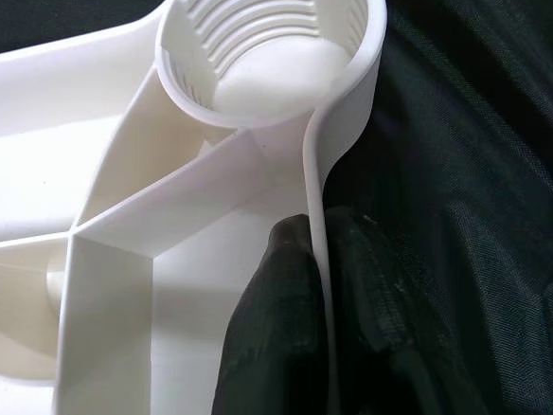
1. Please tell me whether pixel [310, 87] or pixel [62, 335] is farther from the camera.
pixel [310, 87]
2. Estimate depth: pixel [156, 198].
10.3 cm
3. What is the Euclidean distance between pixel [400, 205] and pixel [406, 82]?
3.9 cm
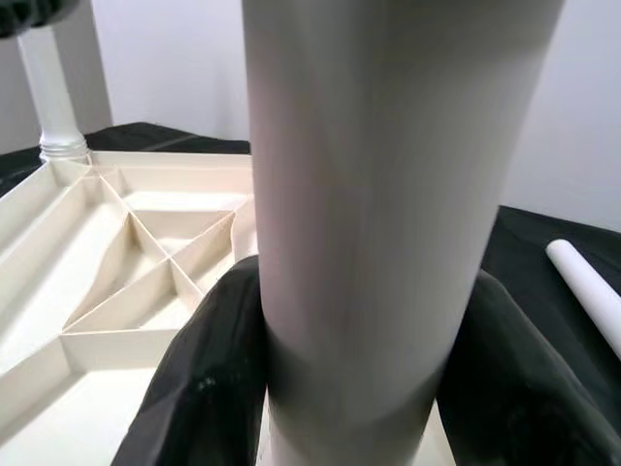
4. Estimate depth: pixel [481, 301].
6.6 cm
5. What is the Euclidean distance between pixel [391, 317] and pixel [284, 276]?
1.6 cm
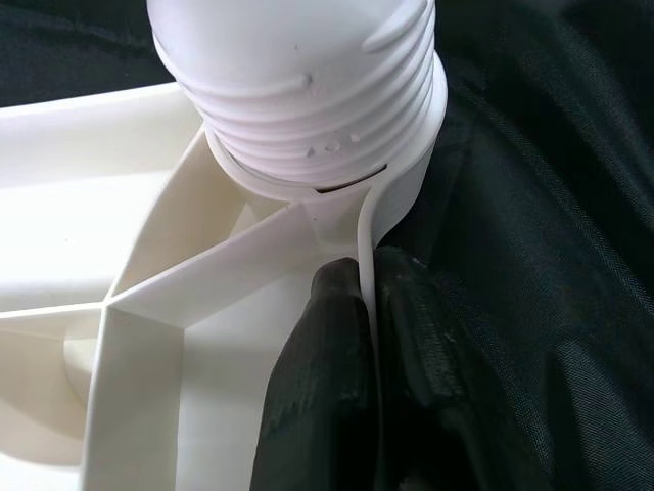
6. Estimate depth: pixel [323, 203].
9.6 cm
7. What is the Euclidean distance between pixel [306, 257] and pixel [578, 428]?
8.1 cm
